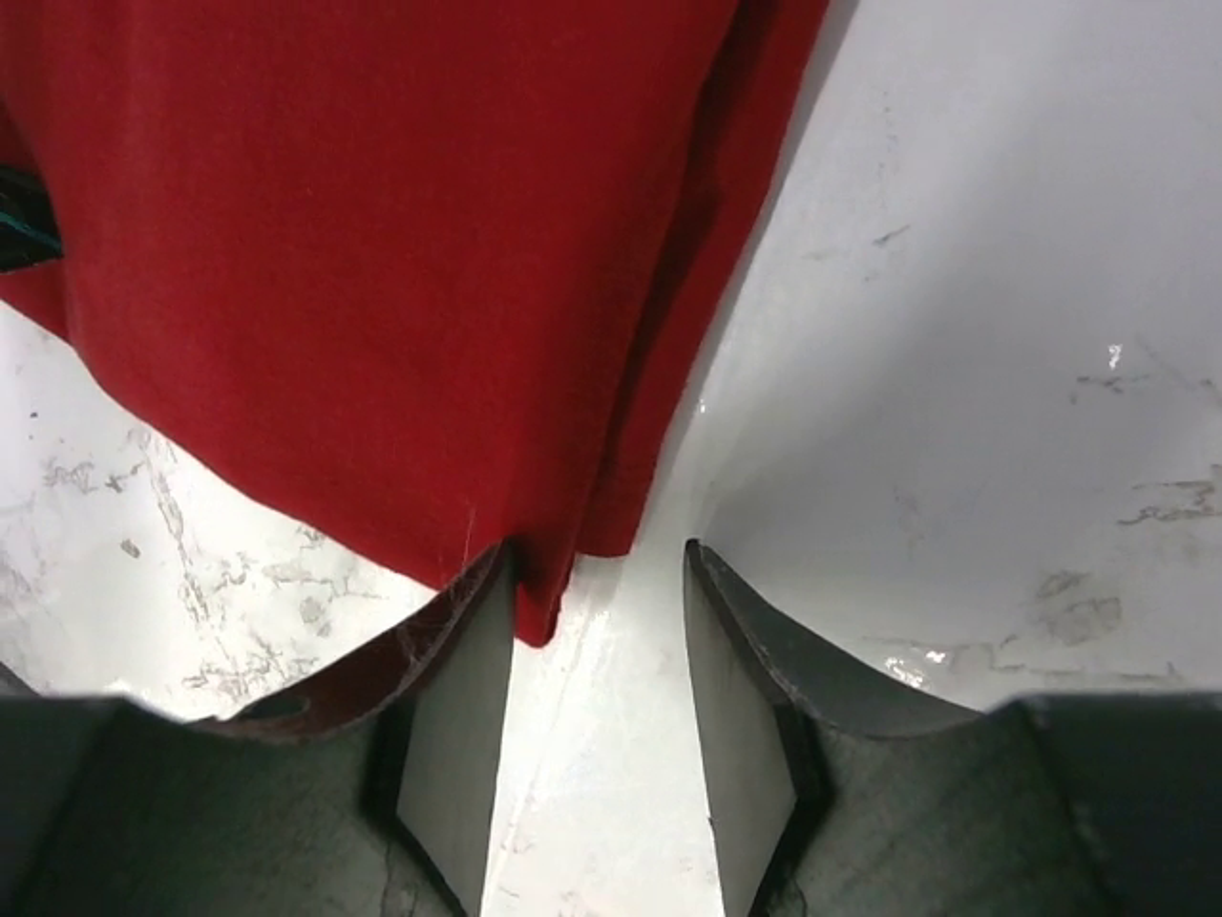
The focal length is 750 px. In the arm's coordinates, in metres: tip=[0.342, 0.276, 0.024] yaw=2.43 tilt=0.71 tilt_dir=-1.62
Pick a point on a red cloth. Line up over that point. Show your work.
Red cloth: pixel (401, 258)
Going straight down, the gripper lands at: (619, 545)
Gap right in the image ≈ -0.042 m
Gap up in the image ≈ 0.058 m
Image right, in the arm's axes = (cos(yaw), sin(yaw)) = (cos(2.43), sin(2.43)) = (-0.757, 0.653)
Image up, in the arm's axes = (-sin(yaw), cos(yaw)) = (-0.653, -0.757)
Move = gap right × image right + gap up × image up = -0.042 × (-0.757, 0.653) + 0.058 × (-0.653, -0.757) = (-0.006, -0.071) m
Goal = tip + move = (0.342, 0.276) + (-0.006, -0.071) = (0.336, 0.205) m
Length of the move = √((-0.006)² + (-0.071)²) = 0.071 m
Already lined up (within 0.02 m)? 0.071 ≥ 0.02, so no
